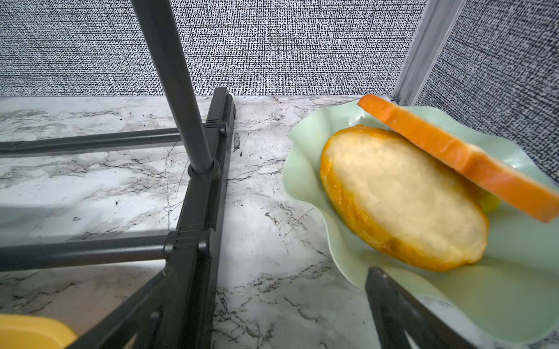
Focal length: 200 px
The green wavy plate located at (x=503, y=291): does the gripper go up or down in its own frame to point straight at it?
down
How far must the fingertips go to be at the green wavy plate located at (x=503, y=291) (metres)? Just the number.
0.138
